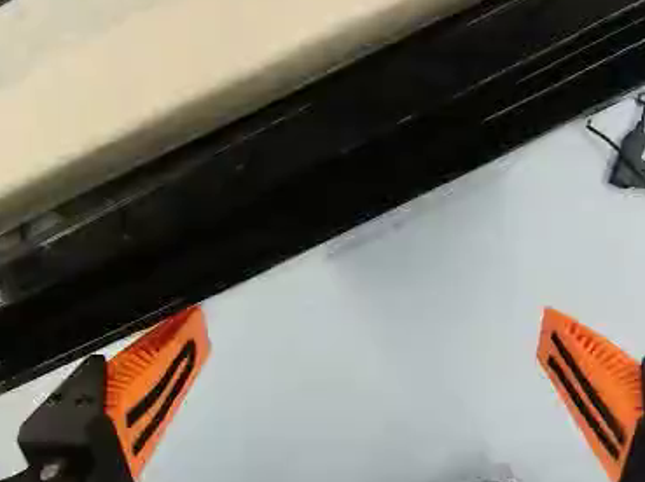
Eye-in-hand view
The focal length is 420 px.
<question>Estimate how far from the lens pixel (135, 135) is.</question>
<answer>13.0 cm</answer>
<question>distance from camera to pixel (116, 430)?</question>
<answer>12.6 cm</answer>
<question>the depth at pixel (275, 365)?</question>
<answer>93.0 cm</answer>
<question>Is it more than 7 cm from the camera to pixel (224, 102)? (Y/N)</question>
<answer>Y</answer>
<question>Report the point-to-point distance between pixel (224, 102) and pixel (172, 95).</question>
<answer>1.4 cm</answer>
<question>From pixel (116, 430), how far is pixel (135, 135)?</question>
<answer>8.5 cm</answer>
